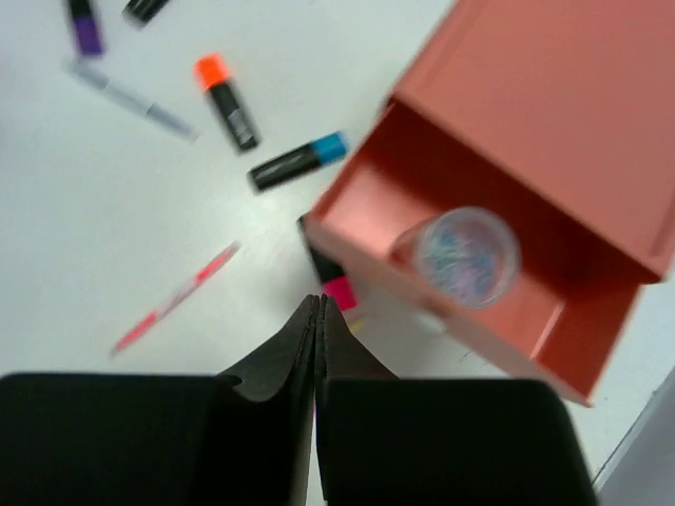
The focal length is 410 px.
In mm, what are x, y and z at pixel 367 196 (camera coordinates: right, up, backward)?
(20, 43, -281)

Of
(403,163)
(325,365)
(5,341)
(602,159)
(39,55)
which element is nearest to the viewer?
(325,365)

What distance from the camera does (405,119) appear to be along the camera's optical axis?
0.817ft

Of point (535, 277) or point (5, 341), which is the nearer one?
point (535, 277)

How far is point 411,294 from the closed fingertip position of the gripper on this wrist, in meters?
0.099

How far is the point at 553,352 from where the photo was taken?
26.7 cm

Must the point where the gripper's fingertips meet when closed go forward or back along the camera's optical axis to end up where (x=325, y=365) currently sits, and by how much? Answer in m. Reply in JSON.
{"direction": "back", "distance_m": 0.063}

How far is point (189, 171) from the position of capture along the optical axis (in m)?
0.421

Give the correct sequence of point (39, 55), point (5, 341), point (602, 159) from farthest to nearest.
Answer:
point (39, 55), point (5, 341), point (602, 159)

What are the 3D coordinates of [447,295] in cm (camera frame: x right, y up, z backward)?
(6.0, -2.0, -22.7)

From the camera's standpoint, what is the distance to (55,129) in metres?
0.408

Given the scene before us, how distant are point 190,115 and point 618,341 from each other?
42.0 centimetres

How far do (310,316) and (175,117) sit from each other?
384 millimetres

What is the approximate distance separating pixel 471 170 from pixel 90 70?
40.0cm

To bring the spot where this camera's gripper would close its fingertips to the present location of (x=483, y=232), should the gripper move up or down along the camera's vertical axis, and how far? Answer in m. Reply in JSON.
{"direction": "up", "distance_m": 0.032}

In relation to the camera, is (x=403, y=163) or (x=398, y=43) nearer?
(x=403, y=163)

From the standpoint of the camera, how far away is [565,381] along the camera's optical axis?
24.3 centimetres

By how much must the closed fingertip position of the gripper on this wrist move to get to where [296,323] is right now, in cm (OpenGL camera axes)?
(-0.5, -0.1, 3.4)

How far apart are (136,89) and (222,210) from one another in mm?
158

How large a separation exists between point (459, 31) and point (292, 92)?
254 mm

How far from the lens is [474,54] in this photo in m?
0.233

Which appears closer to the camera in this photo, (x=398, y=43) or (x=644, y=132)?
(x=644, y=132)

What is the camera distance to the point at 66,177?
1.319ft

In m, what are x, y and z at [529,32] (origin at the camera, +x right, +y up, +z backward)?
(0.114, 0.134, -0.242)

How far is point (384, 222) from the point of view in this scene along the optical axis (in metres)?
0.282

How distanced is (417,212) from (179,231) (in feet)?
0.802

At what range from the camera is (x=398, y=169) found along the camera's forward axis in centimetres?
28.7
